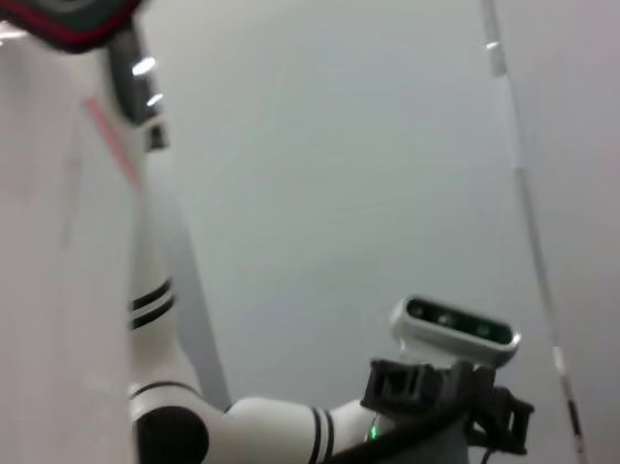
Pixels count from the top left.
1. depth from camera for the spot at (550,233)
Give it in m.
0.717 m
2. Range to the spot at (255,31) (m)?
0.751 m
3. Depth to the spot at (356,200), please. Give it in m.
0.745 m
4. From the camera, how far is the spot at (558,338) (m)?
0.721 m
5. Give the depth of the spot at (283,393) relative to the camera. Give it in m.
0.786 m
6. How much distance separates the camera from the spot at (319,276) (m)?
0.756 m
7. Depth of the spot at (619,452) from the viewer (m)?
0.720 m
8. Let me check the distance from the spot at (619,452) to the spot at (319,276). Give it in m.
0.377 m
